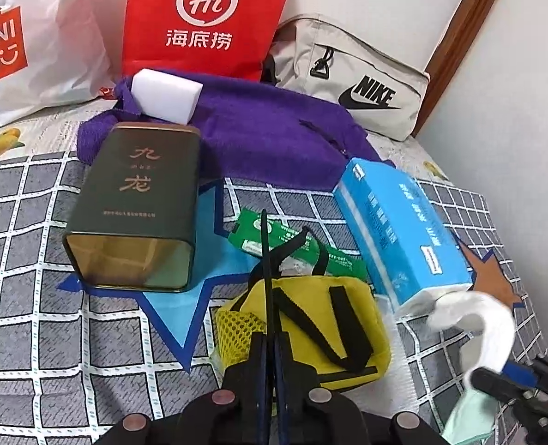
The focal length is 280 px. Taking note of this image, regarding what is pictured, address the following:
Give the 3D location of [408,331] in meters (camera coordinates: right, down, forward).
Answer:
(0.123, 0.094, 0.221)

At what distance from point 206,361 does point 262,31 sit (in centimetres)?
44.2

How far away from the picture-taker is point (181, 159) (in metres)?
0.19

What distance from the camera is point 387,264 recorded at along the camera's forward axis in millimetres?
230

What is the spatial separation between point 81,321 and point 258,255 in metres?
0.14

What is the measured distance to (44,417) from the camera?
0.302 feet

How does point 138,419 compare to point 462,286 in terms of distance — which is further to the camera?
point 462,286

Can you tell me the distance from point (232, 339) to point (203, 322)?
0.152 feet

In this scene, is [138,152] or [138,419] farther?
[138,152]

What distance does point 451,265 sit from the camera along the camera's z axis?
21.5 cm

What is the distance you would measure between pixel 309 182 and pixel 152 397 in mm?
251

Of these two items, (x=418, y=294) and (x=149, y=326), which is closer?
(x=149, y=326)

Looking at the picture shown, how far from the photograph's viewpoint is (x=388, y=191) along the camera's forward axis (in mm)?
258

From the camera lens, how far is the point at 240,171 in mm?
280

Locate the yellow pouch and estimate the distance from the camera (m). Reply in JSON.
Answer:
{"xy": [319, 331], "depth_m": 0.148}

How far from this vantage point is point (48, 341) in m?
0.13

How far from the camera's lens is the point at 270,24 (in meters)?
0.36

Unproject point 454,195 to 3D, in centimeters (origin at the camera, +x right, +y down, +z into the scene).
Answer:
(32.3, -6.2, 43.8)
